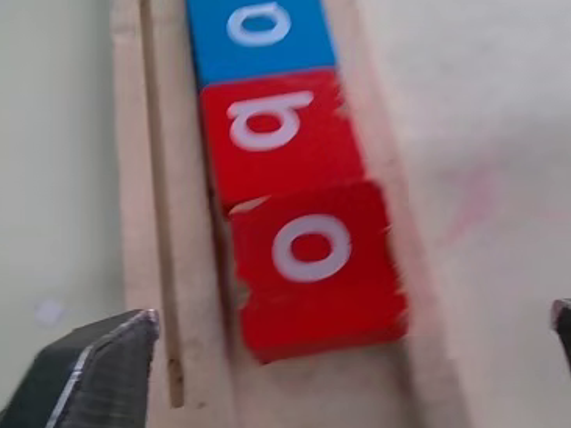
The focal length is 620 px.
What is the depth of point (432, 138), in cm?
14.6
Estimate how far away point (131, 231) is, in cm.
13.4
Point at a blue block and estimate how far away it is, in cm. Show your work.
Location: (255, 25)
Edges: (193, 36), (324, 16)
Size in the image = √((324 - 193)² + (36 - 16)²) = 133 px
True size ≈ 3.1 cm
Distance = focal length × true size / size in the image = 620 × 3.1 / 133 = 14.5 cm
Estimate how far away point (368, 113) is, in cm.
14.7
